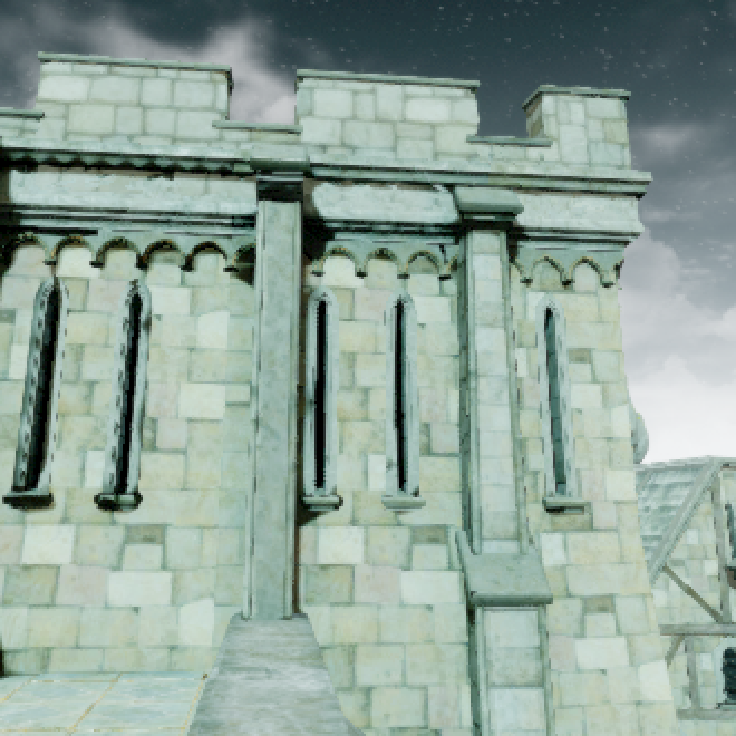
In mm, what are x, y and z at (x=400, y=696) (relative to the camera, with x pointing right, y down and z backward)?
(333, 3489, -7899)

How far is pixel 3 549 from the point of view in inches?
304

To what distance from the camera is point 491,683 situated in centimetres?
759

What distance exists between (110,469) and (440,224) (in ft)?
16.0

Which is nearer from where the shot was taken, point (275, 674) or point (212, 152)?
point (275, 674)

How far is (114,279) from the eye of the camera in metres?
8.45

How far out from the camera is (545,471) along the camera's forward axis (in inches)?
341

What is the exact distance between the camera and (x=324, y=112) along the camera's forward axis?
353 inches

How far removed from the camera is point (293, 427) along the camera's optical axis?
7797 mm

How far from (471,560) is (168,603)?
10.9ft

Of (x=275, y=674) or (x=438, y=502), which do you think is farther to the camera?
(x=438, y=502)

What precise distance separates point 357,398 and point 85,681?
13.4 feet

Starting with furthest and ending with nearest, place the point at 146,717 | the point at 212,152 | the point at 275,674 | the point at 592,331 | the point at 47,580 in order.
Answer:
the point at 592,331, the point at 212,152, the point at 47,580, the point at 146,717, the point at 275,674

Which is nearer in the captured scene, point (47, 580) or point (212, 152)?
point (47, 580)

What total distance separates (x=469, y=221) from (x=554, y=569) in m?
4.23

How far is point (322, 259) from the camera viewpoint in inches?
345

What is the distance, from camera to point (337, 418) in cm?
850

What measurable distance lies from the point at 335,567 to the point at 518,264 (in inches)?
171

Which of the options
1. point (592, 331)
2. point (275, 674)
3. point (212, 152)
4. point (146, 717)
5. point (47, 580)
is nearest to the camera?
point (275, 674)

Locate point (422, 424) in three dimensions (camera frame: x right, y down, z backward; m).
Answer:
(0.64, 0.65, -8.62)

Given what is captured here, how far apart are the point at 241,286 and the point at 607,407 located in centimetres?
475

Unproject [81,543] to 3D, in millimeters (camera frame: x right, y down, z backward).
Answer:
(-3151, 1888, -7857)

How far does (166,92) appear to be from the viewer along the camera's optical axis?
874 cm
